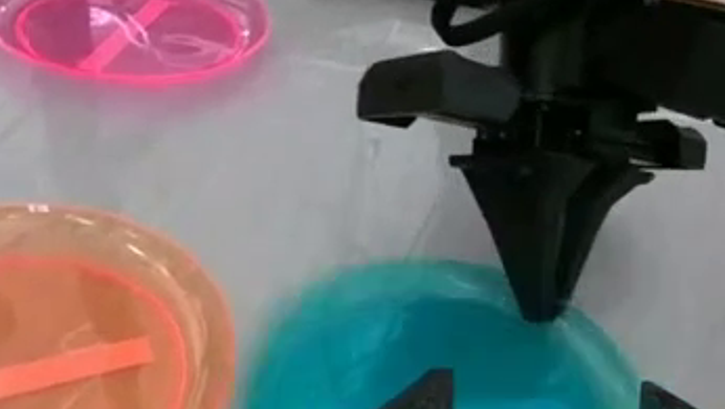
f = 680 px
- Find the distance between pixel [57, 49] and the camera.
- 40.0 centimetres
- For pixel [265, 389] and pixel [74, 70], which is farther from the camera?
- pixel [74, 70]
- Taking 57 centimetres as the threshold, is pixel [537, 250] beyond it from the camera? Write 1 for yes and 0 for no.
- 0
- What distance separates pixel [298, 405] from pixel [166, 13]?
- 28.6 centimetres
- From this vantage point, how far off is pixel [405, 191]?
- 34.5 centimetres
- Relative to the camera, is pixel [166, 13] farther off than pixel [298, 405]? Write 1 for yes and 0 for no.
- 1
